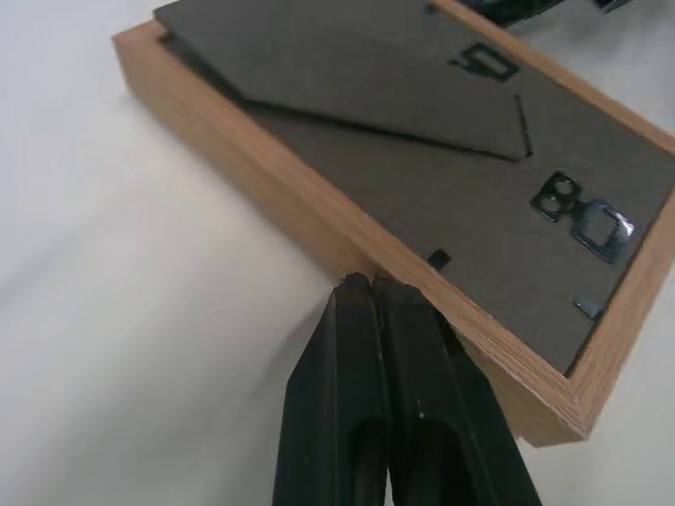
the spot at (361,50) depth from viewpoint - 12.4 cm
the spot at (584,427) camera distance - 8.6 cm
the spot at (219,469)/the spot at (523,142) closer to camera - The spot at (219,469)
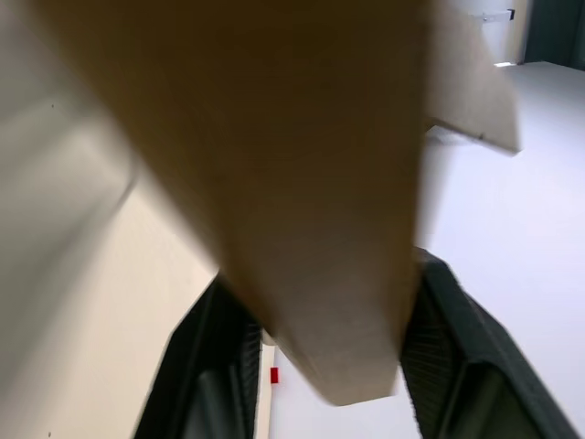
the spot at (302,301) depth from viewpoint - 6.4 cm
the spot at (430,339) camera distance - 6.5 cm
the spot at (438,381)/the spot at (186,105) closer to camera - The spot at (186,105)
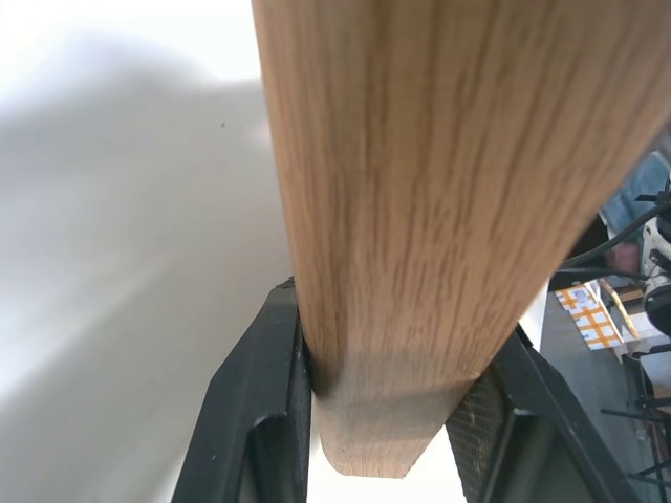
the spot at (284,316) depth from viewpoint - 7.2 cm
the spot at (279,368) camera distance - 6.3 cm
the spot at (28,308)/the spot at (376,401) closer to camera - The spot at (376,401)
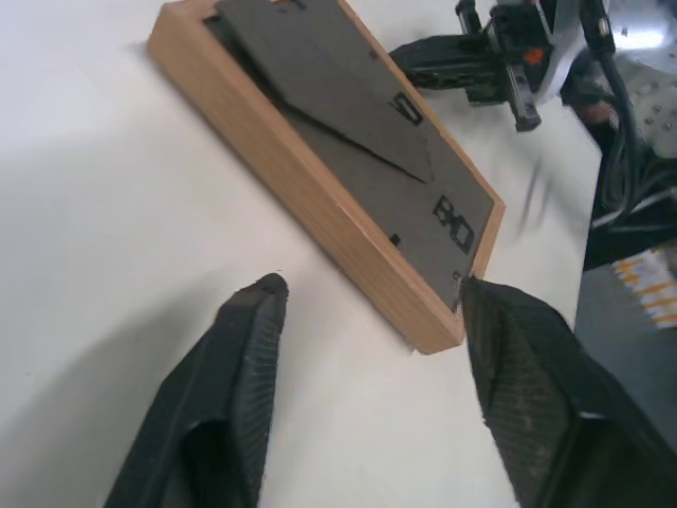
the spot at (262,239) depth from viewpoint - 15.4 cm
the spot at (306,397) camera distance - 13.9 cm
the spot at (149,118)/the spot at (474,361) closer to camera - The spot at (474,361)
